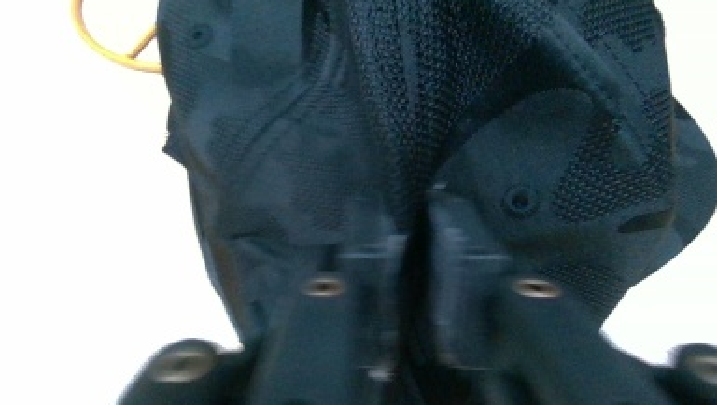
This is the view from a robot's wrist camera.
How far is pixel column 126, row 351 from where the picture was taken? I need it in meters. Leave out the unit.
0.166
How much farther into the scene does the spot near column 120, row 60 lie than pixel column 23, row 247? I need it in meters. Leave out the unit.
0.052
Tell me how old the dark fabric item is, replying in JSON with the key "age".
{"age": "can't tell from the photo"}
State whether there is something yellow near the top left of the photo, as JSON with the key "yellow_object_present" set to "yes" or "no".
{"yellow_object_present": "yes"}
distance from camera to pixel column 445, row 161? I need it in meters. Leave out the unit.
0.093
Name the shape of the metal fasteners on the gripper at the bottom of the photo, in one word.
Round
